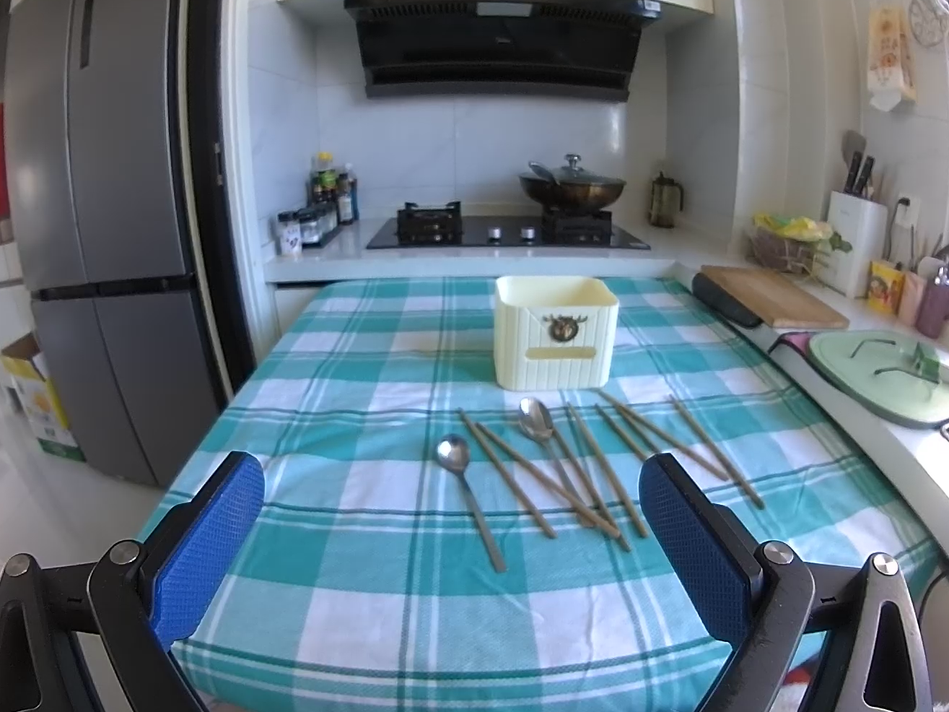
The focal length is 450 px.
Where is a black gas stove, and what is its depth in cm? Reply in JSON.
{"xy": [419, 224], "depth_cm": 123.0}
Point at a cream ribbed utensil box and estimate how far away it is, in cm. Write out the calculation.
Position in the image: (556, 325)
Edge pixels: (494, 333), (615, 333)
Apparent size = 615 - 494 = 121 px
Real size ≈ 16.3 cm
Depth = focal length · real size / apparent size = 450 · 16.3 / 121 = 60.6 cm
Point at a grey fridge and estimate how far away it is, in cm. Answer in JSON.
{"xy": [119, 397], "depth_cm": 115.7}
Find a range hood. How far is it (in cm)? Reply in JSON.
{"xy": [427, 38], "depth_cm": 115.1}
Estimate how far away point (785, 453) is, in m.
0.429
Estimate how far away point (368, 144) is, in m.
1.455
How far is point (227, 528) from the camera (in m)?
0.088
